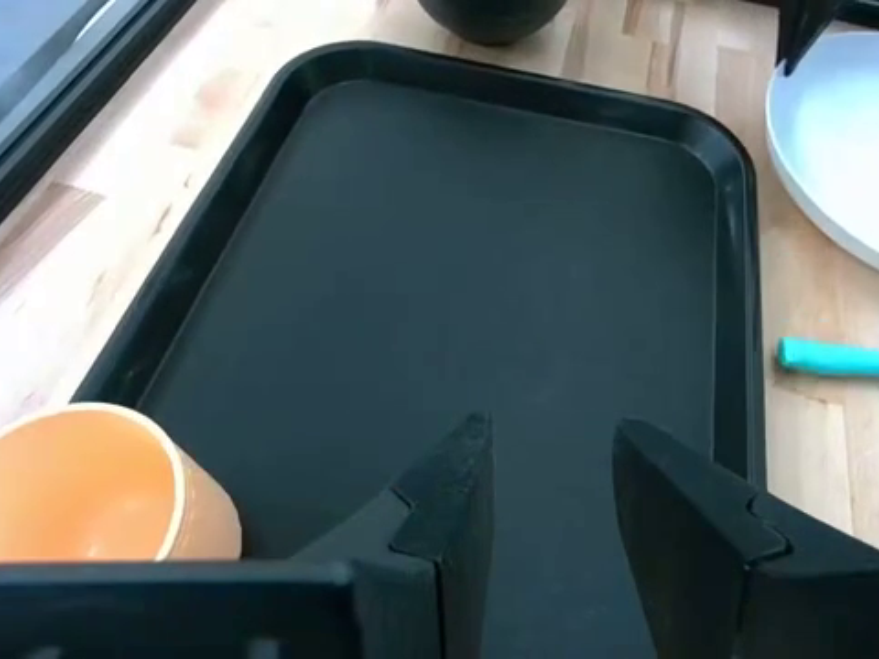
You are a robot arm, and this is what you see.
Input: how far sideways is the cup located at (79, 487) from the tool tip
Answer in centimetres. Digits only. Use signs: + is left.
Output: 18.6
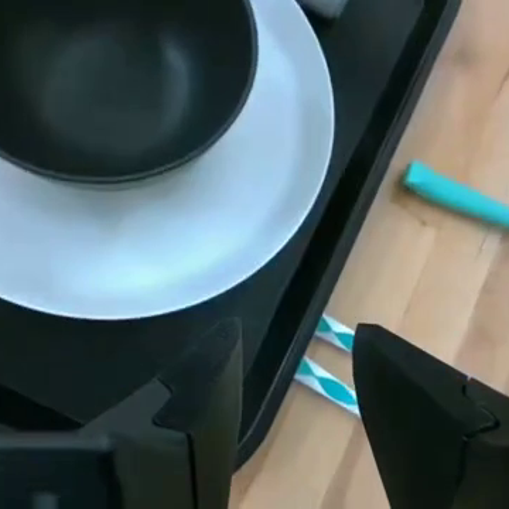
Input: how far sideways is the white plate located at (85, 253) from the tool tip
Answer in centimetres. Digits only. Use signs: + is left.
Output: 10.9
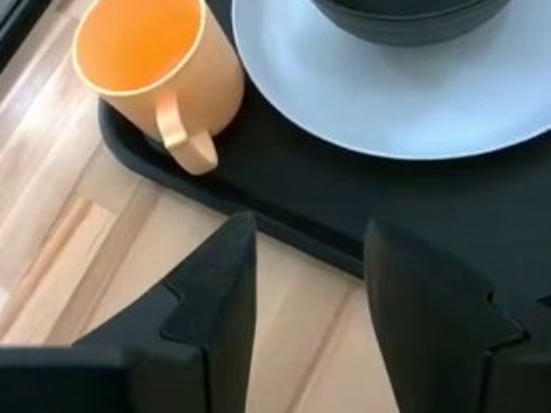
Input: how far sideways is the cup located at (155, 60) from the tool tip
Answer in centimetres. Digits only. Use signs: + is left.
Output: 8.4
